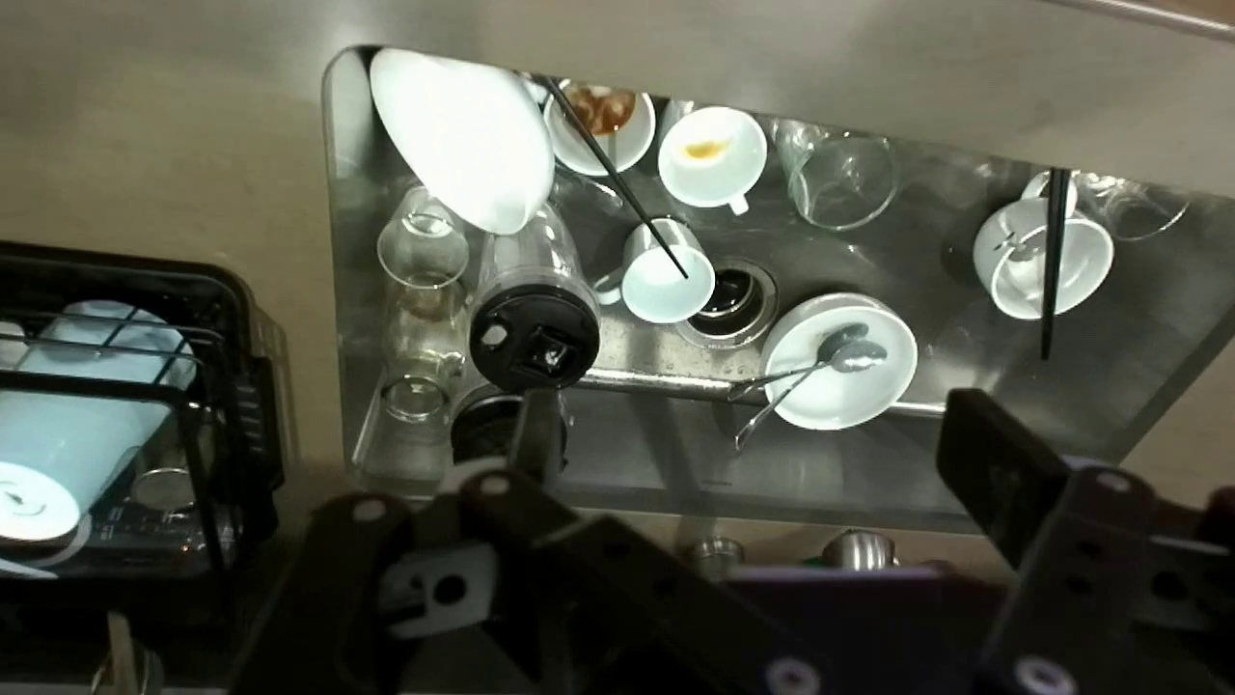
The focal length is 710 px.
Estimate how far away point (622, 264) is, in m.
0.70
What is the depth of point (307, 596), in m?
0.09
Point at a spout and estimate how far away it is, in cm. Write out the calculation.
Position in the image: (859, 549)
Edges: (823, 550), (894, 550)
Span in the image = 894 - 823 = 71 px
True span ≈ 4.8 cm
Distance = focal length * true span / span in the image = 710 * 4.8 / 71 = 48.0 cm
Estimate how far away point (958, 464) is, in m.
0.15
